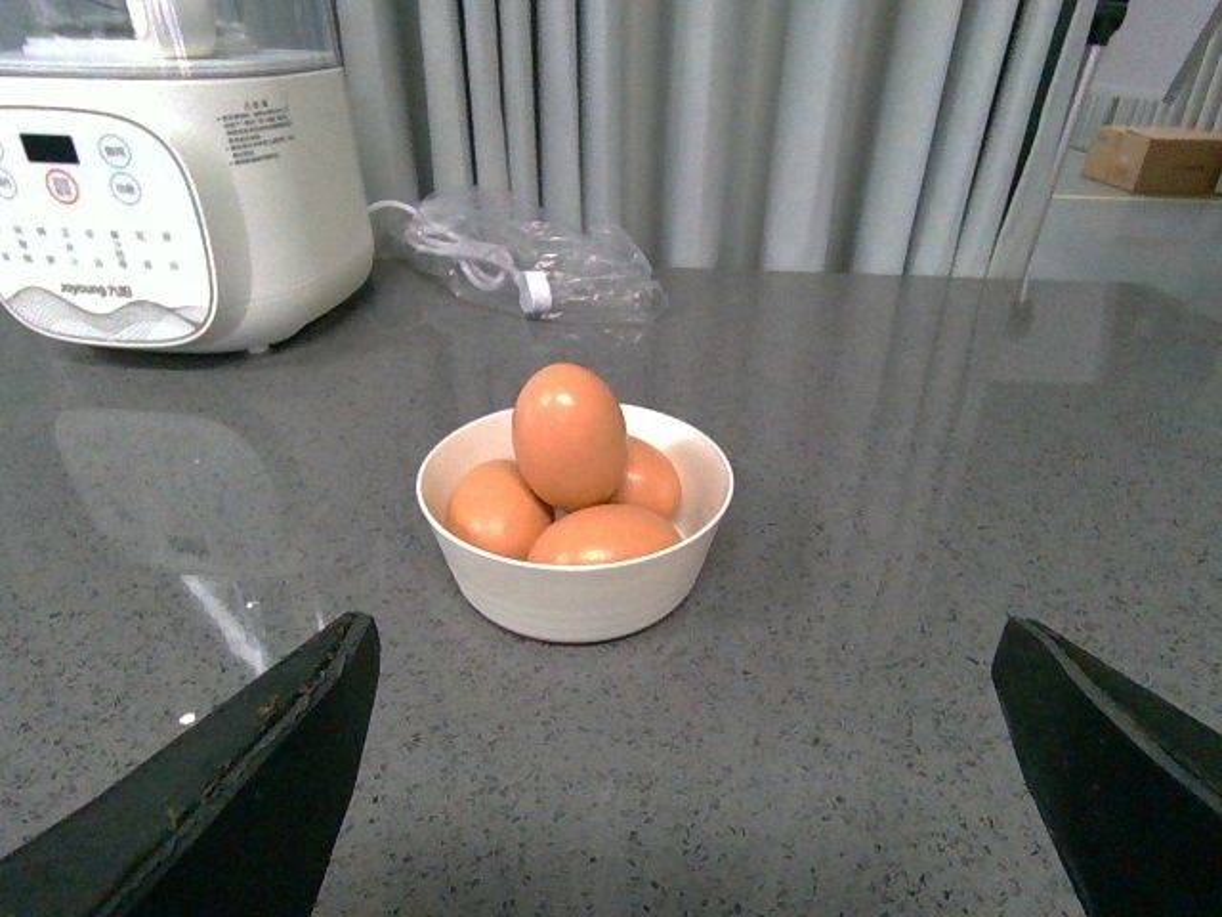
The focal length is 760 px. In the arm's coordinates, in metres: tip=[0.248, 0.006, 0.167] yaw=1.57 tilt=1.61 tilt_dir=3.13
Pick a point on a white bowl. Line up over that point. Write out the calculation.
White bowl: pixel (596, 602)
Where the gripper would land: below the image
Error right in the image ≈ -0.015 m
Error up in the image ≈ 0.124 m
Image right, in the arm's axes = (cos(yaw), sin(yaw)) = (cos(1.57), sin(1.57)) = (0.001, 1.000)
Image up, in the arm's axes = (-sin(yaw), cos(yaw)) = (-1.000, 0.001)
Move = error right × image right + error up × image up = -0.015 × (0.001, 1.000) + 0.124 × (-1.000, 0.001) = (-0.124, -0.015) m
Target = tip + move = (0.248, 0.006) + (-0.124, -0.015) = (0.124, -0.009) m
Distance to move = √((-0.124)² + (-0.015)²) = 0.125 m
Already lined up (within 0.02 m)? 0.125 ≥ 0.02, so no
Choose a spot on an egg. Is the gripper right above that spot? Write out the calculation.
Egg: pixel (569, 434)
Where the gripper would land: below the image
Error right in the image ≈ -0.023 m
Error up in the image ≈ 0.160 m
Image right, in the arm's axes = (cos(yaw), sin(yaw)) = (cos(1.57), sin(1.57)) = (0.001, 1.000)
Image up, in the arm's axes = (-sin(yaw), cos(yaw)) = (-1.000, 0.001)
Move = error right × image right + error up × image up = -0.023 × (0.001, 1.000) + 0.160 × (-1.000, 0.001) = (-0.160, -0.023) m
Target = tip + move = (0.248, 0.006) + (-0.160, -0.023) = (0.088, -0.017) m
Distance to move = √((-0.160)² + (-0.023)²) = 0.162 m
Lined up (within 0.02 m)? 0.162 ≥ 0.02, so no
